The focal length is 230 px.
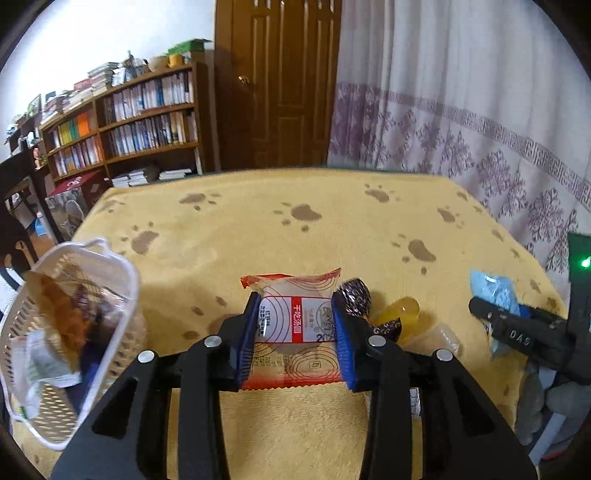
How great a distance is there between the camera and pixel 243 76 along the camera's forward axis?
1.185 meters

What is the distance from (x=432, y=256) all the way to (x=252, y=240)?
0.234m

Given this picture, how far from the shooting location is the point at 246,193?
35.0cm

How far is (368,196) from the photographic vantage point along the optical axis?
1.196ft

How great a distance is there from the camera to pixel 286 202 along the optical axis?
336mm

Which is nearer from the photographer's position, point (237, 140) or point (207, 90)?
point (207, 90)

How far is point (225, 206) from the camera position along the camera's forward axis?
0.321m

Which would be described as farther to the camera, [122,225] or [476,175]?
[476,175]

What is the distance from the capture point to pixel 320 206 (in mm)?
331

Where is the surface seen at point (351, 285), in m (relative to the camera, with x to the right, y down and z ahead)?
(0.051, 0.038, 0.190)

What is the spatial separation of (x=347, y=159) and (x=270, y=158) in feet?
1.933

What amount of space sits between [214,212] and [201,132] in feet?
3.989

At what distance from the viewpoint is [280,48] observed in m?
1.082

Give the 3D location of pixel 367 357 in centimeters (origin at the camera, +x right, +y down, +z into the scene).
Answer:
(2.7, 4.2, 7.1)

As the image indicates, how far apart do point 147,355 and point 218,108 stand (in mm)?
1629

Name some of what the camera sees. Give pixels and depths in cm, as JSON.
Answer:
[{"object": "red-and-white snack packet", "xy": [295, 332], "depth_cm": 9.8}, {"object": "white perforated basket", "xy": [122, 280], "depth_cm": 14.2}]

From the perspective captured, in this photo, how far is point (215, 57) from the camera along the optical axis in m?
1.059

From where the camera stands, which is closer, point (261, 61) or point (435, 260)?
point (435, 260)
